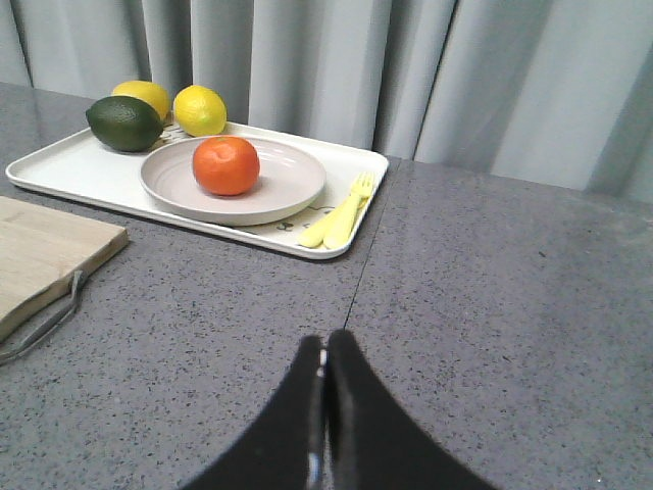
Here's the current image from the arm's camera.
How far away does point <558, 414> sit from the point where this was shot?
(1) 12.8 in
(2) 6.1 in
(1) 12.8 in
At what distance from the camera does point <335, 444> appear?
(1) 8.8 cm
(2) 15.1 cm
(1) 8.8 cm
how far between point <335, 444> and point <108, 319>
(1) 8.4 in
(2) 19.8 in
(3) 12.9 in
(3) 12.9 in
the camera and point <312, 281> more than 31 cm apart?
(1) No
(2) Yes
(2) Yes
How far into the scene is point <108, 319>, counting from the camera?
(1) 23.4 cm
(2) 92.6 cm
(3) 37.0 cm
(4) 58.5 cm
(3) 37.0 cm
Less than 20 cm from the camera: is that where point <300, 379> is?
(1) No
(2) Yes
(2) Yes
